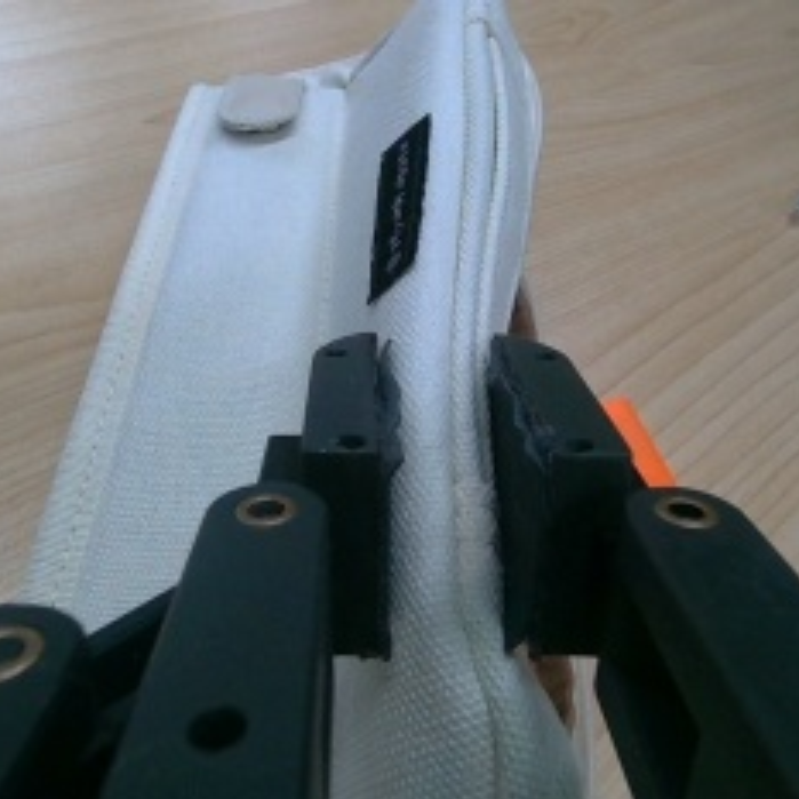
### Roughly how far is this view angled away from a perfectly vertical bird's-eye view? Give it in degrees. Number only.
37

